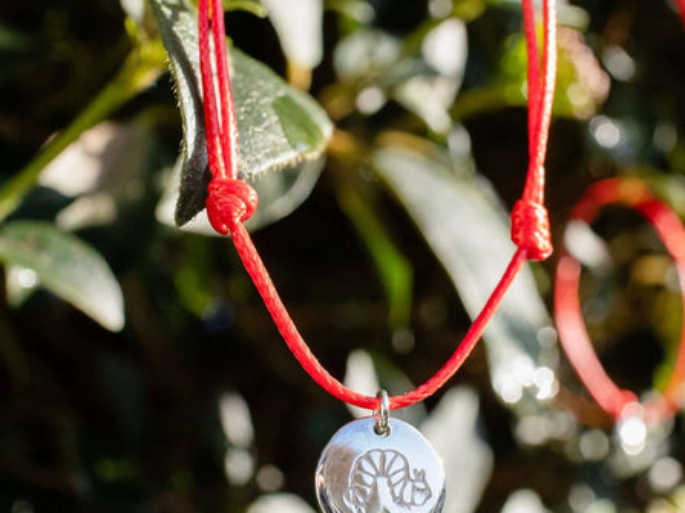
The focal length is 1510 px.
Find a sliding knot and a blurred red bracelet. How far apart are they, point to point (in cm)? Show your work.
Sliding knot: pixel (530, 230), depth ≈ 18.0 cm
Blurred red bracelet: pixel (575, 317), depth ≈ 35.5 cm
Gap in the image plane ≈ 3.4 cm
Depth gap = 35.5 - 18.0 = 17.5 cm
Total distance = √(gap in the image plane² + depth gap²) = √(3.4² + 17.5²) = 17.8 cm
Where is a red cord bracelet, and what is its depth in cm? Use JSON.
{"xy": [383, 449], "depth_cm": 17.3}
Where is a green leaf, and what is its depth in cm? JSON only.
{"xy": [253, 89], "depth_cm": 18.9}
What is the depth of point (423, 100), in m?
0.29
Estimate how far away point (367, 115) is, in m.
0.30
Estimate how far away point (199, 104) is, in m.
0.17
